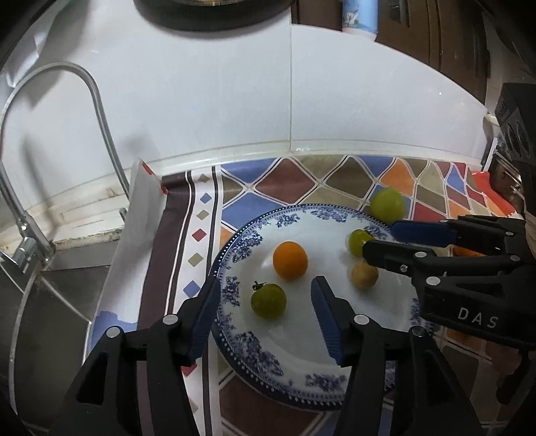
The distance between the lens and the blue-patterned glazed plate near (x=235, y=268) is 18.7 centimetres.
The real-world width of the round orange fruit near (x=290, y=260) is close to 3.1 centimetres.
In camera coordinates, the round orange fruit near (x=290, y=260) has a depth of 17.1 centimetres.
